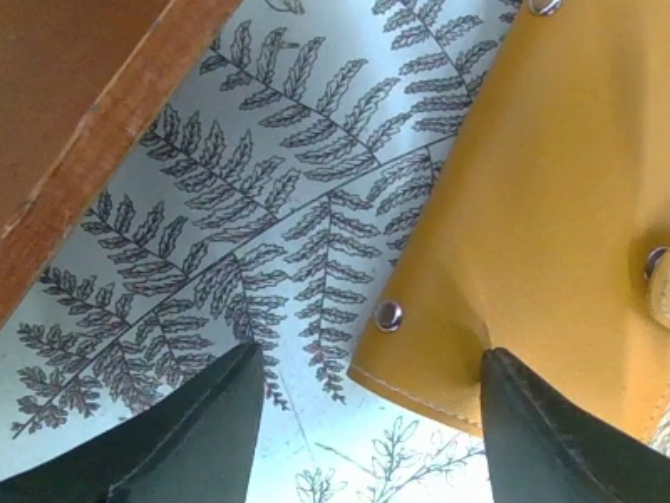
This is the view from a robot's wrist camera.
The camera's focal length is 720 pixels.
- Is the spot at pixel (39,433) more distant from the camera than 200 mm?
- no
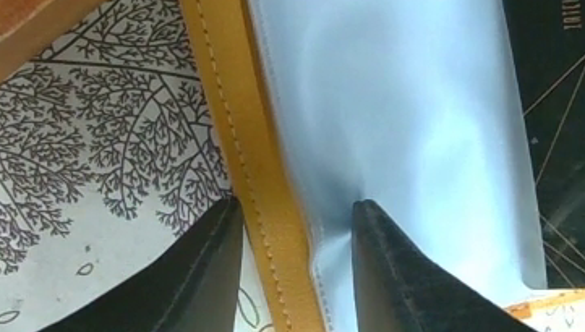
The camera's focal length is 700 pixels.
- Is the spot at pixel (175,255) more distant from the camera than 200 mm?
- no
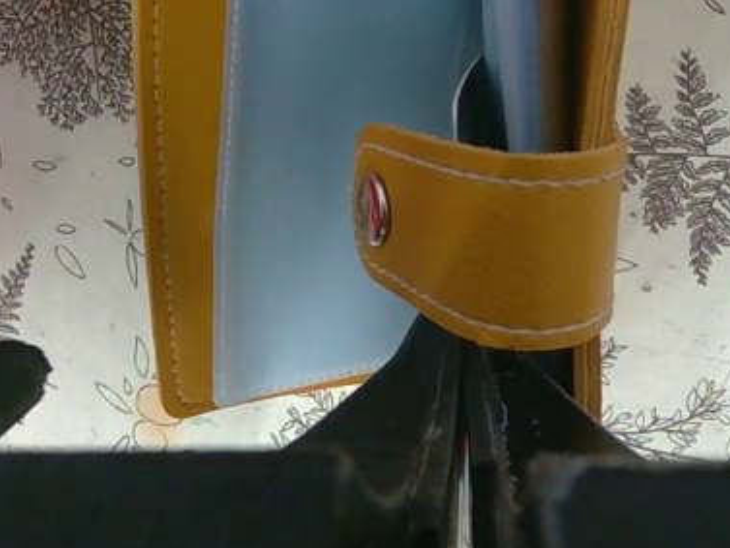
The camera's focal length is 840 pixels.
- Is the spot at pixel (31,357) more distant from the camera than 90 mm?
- yes
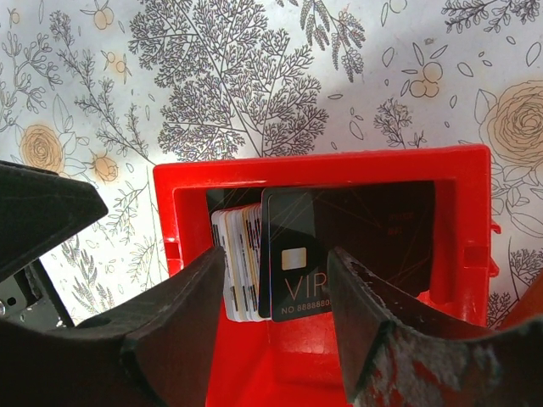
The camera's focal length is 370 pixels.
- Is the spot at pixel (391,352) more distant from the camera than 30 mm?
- yes
